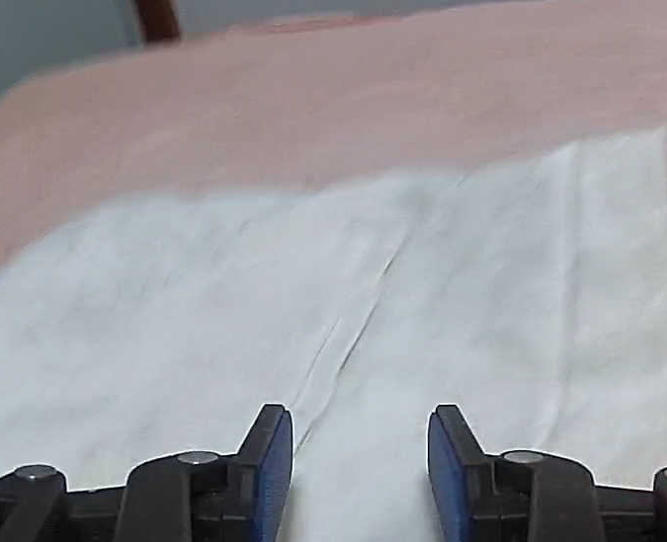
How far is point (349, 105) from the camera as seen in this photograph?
52.7 centimetres

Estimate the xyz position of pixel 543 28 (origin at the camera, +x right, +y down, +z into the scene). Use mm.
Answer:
(181, -210, 602)

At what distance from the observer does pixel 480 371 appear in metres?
0.173

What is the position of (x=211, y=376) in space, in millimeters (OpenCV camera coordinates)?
(-34, 29, 205)

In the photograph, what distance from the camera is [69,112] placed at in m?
0.698

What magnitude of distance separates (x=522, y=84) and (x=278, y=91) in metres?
0.205

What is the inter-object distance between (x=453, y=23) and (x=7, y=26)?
1031 millimetres

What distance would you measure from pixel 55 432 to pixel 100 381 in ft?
0.075

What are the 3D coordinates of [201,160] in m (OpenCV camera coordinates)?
(-0.091, -0.076, 0.502)

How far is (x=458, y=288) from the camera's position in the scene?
197 mm

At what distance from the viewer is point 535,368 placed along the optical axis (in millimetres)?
167

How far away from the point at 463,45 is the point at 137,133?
0.278m

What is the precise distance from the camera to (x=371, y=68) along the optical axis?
0.591 metres

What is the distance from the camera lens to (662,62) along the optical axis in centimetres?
47.2

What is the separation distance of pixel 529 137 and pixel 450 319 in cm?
25.3

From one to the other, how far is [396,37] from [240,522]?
0.621m

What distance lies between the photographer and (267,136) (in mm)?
510

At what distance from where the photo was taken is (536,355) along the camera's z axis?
6.72 inches
